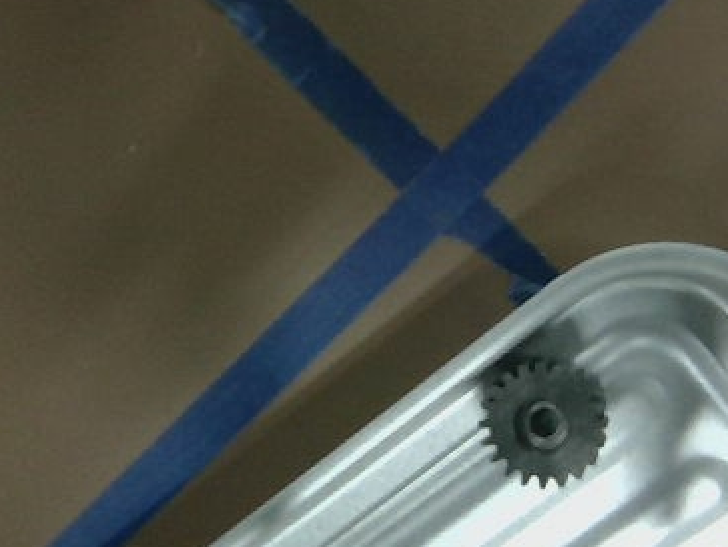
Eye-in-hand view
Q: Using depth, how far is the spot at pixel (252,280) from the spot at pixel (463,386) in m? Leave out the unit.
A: 0.042
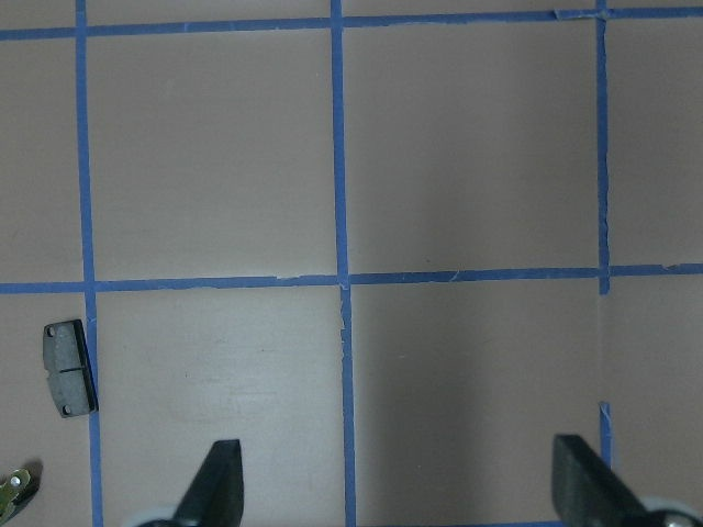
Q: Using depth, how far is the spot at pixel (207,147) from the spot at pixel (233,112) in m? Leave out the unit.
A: 0.041
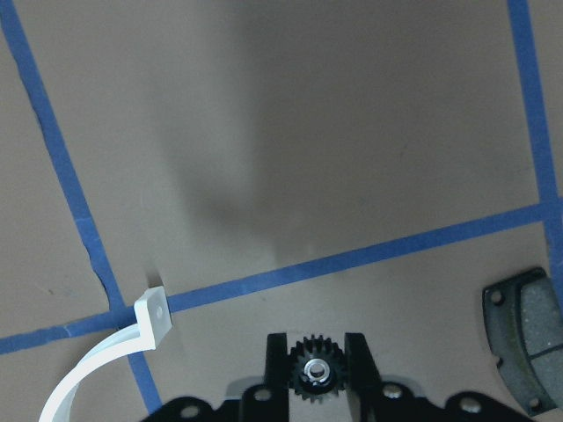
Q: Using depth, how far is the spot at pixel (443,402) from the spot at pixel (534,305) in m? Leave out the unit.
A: 0.150
